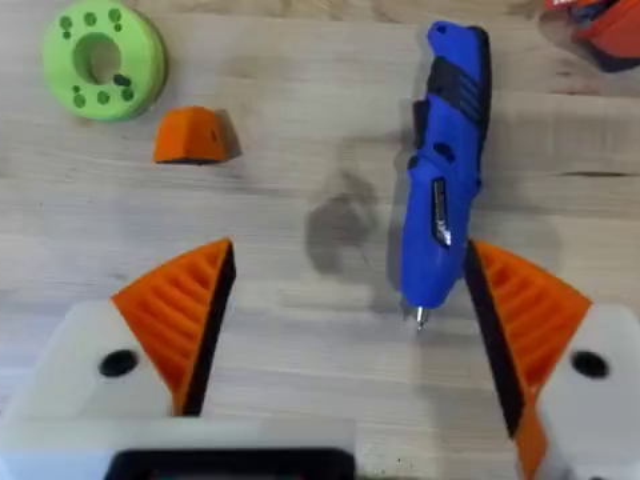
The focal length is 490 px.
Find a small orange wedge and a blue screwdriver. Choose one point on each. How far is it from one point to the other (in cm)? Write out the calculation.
Small orange wedge: pixel (192, 136), depth ~ 31.6 cm
Blue screwdriver: pixel (447, 174), depth ~ 33.8 cm
Offset across the image ~ 17.1 cm
Depth offset = 33.8 - 31.6 = 2.2 cm
Straight-line distance = sqrt(offset across the image**2 + depth offset**2) = sqrt(17.1**2 + 2.2**2) = 17.2 cm
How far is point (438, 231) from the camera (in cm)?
34.1
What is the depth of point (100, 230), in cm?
40.0
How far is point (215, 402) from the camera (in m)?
0.41
